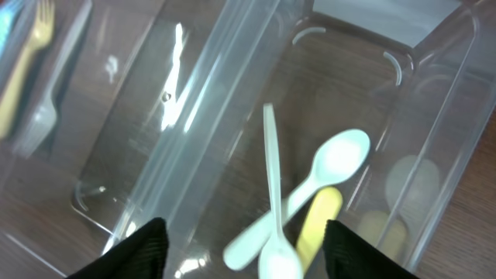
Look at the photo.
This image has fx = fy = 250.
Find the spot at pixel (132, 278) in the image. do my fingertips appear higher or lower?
higher

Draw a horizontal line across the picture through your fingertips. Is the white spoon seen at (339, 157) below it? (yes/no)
no

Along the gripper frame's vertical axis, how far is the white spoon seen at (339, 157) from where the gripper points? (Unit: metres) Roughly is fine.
down 0.03 m

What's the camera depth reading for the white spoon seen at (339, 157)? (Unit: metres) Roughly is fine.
0.21 m

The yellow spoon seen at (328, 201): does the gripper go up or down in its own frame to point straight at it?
down

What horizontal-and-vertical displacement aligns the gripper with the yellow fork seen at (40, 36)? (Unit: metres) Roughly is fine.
left 0.23 m; up 0.06 m

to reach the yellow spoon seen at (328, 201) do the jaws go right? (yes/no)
yes

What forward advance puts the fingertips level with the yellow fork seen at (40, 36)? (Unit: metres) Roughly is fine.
0.23 m

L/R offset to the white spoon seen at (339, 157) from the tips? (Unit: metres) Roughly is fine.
right 0.08 m

